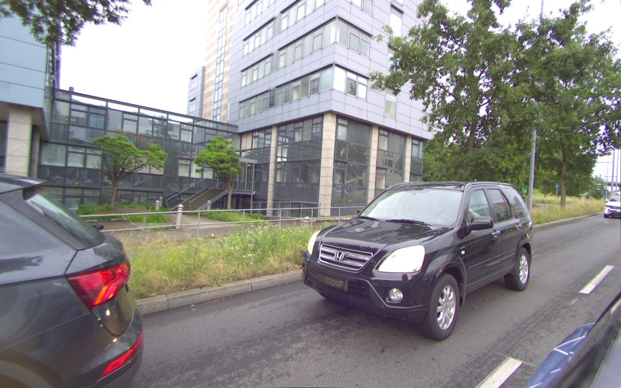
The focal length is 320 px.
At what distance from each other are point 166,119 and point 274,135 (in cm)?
1059

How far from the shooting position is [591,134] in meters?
20.9

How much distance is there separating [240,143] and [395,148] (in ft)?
55.0

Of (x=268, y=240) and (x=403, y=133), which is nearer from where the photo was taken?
(x=268, y=240)

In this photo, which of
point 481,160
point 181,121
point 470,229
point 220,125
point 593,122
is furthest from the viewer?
point 220,125

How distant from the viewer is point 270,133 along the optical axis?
30963 mm

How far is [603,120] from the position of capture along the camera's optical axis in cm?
2126

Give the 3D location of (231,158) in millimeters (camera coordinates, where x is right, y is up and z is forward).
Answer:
(-6098, 2477, 26064)

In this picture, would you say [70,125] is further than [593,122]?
Yes

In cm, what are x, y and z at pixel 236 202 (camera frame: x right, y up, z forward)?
(-779, -129, 3567)

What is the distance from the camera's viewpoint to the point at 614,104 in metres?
20.4

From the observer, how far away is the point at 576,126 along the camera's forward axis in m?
21.5

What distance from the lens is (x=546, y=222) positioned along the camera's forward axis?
14819 mm

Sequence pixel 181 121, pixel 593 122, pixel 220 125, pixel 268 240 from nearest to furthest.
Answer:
pixel 268 240, pixel 593 122, pixel 181 121, pixel 220 125

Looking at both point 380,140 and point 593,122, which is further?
point 380,140

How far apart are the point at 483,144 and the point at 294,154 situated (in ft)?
54.9

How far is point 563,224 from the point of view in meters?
15.3

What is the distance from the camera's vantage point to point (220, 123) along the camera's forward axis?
3411cm

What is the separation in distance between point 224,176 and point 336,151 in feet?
31.0

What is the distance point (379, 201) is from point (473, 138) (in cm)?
1076

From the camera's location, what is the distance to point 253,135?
3357 centimetres

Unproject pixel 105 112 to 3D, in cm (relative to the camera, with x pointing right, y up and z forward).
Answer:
(-1735, 652, 2774)

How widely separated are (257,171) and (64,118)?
16.5 meters
